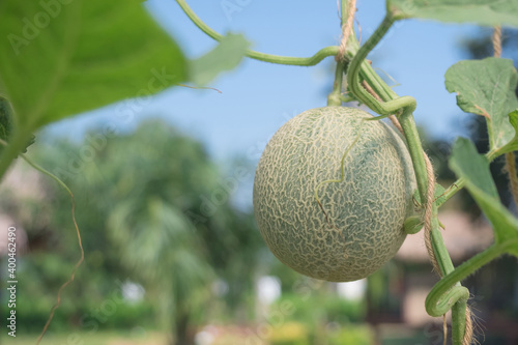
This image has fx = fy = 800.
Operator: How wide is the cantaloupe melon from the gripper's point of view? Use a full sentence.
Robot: Edge to edge, the cantaloupe melon spans 145 mm.
